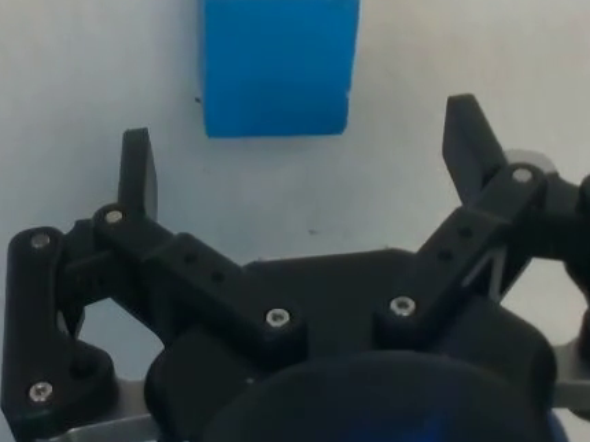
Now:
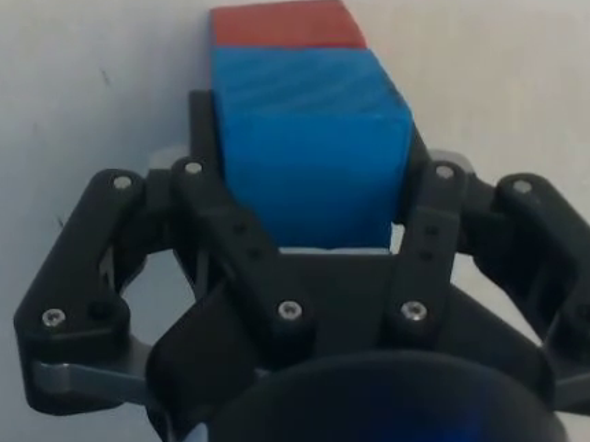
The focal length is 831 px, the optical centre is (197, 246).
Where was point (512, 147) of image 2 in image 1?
out of view
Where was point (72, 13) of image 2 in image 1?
out of view
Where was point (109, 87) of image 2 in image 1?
out of view
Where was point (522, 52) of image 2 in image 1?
out of view
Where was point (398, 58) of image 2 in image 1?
out of view
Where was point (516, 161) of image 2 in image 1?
out of view
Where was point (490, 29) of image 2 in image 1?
out of view
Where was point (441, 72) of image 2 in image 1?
out of view
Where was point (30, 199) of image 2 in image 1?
out of view
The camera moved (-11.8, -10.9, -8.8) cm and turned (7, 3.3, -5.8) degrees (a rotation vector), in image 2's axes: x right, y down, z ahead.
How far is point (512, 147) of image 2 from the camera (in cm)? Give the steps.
Match in image 1: out of view, so can't triangulate
Depth ≈ 34.6 cm
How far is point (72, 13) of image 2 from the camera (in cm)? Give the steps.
Match in image 1: out of view, so can't triangulate
Depth ≈ 31.4 cm
